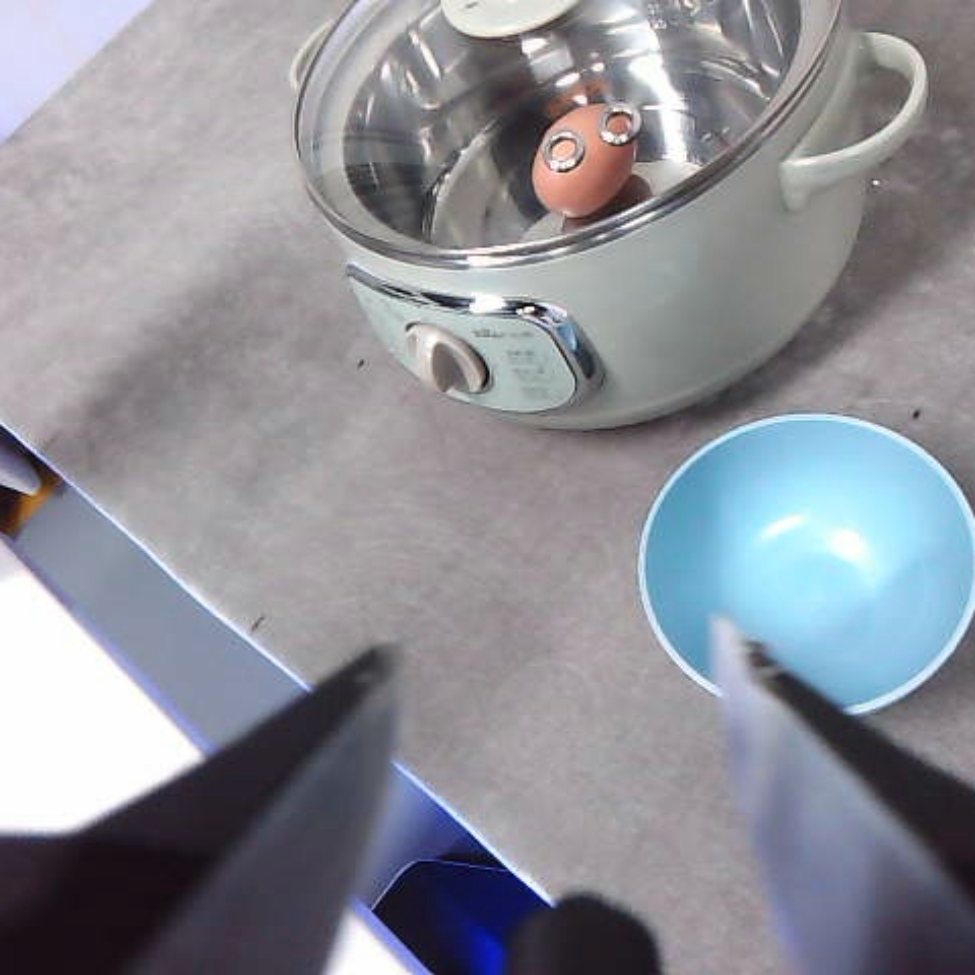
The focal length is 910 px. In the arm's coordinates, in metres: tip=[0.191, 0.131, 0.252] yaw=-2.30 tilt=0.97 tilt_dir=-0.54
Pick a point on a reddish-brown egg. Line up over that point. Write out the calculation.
Reddish-brown egg: at (579, 167)
Spot straight below the gripper: (735, 912)
Offset right in the picture ≈ -0.034 m
Offset up in the picture ≈ 0.304 m
Picture right, in the arm's axes = (cos(yaw), sin(yaw)) = (cos(-2.30), sin(-2.30)) = (-0.666, -0.746)
Picture up, in the arm's axes = (-sin(yaw), cos(yaw)) = (0.746, -0.666)
Move = offset right * picture right + offset up * picture up = -0.034 * (-0.666, -0.746) + 0.304 * (0.746, -0.666) = (0.249, -0.177) m
Goal = tip + move = (0.191, 0.131) + (0.249, -0.177) = (0.440, -0.046) m
Distance to move = sqrt(0.249^2 + (-0.177)^2) = 0.305 m
Lined up to begin with (within 0.02 m)? 0.305 >= 0.02, so no
